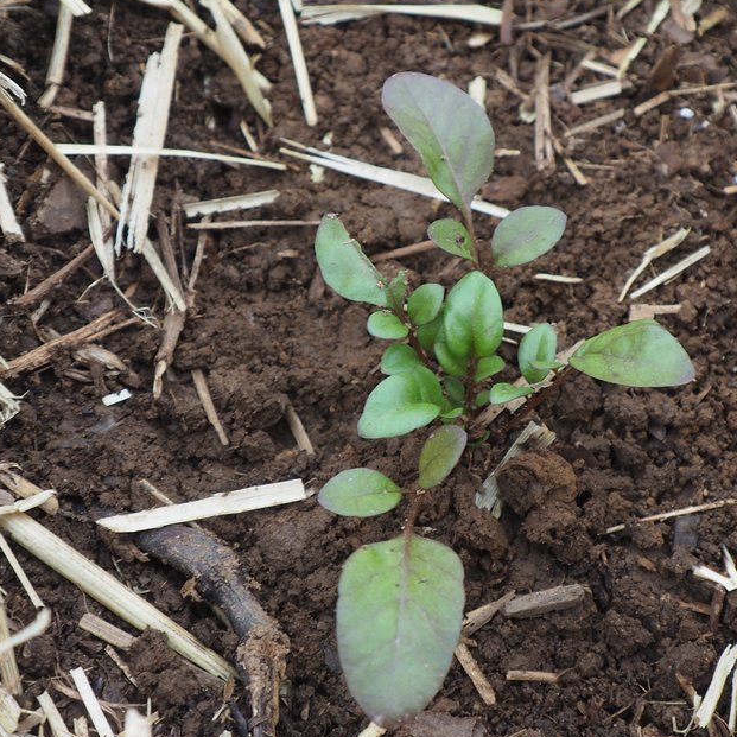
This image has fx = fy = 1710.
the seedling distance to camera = 28.0 cm.
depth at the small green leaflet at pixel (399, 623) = 24.7 cm.
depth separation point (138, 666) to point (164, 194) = 4.9 cm.
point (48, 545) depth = 27.1 cm.
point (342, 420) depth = 29.5 cm.
